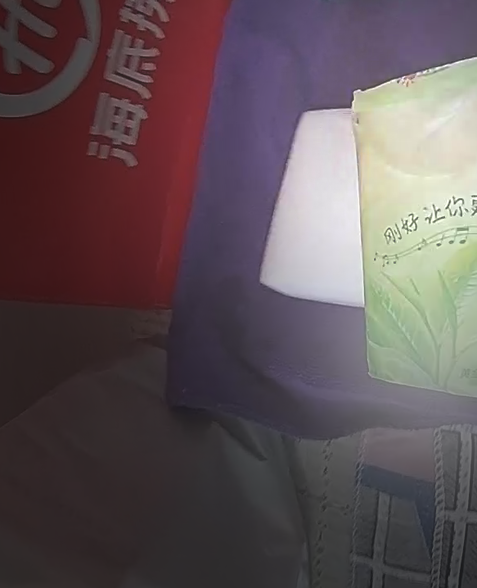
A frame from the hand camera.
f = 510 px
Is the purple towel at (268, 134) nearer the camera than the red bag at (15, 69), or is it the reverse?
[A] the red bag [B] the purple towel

[A]

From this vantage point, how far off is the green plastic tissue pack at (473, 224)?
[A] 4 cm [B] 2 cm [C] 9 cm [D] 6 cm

[C]

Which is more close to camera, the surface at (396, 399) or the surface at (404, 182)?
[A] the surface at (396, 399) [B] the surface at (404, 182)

[B]

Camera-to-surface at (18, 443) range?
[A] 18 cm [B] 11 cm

[A]

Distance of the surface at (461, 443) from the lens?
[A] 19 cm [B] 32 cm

[A]

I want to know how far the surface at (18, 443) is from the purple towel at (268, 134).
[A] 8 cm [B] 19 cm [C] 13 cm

[B]

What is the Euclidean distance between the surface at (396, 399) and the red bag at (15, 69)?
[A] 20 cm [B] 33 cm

[A]

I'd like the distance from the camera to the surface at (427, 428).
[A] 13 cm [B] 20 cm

[B]

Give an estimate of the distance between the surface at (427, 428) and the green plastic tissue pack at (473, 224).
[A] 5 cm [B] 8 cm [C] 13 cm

[C]

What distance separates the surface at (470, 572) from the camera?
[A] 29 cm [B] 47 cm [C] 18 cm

[C]

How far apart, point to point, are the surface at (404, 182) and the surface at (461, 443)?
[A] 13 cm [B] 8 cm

[A]

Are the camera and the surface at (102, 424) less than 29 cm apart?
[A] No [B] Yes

[B]

